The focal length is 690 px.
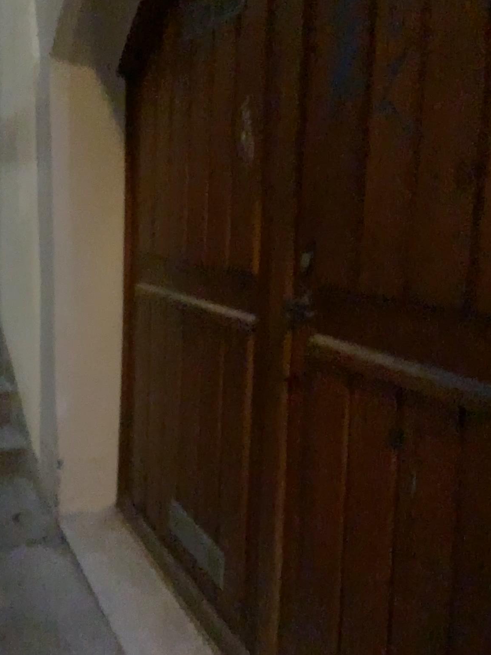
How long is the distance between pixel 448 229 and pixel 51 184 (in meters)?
1.85

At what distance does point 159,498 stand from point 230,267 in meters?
0.94

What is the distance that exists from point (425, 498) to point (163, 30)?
173 cm

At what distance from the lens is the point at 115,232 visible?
8.41 ft

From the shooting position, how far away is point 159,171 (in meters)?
2.27

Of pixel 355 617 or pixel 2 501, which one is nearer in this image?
pixel 355 617

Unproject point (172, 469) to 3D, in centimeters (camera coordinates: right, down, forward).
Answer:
(-24, 46, 227)

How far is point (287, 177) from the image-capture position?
1.54 metres

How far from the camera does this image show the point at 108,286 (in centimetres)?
258

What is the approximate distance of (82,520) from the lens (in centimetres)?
266

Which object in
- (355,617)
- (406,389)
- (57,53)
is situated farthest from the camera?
(57,53)

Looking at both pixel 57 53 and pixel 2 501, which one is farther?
pixel 2 501

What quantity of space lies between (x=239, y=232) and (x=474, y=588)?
3.38 ft

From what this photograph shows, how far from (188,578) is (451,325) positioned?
1.37m

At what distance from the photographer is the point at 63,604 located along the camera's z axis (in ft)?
7.08

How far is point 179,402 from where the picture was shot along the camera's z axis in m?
2.18

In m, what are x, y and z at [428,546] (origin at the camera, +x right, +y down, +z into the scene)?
(0.31, 0.37, 1.17)

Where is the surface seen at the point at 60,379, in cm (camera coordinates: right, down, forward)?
(-69, 19, 259)

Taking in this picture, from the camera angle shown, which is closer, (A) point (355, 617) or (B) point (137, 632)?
(A) point (355, 617)

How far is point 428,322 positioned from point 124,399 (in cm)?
177

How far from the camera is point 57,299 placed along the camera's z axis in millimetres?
2547

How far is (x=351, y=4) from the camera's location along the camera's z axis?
4.32ft

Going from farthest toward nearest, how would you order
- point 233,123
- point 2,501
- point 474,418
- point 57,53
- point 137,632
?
point 2,501 > point 57,53 > point 137,632 > point 233,123 > point 474,418
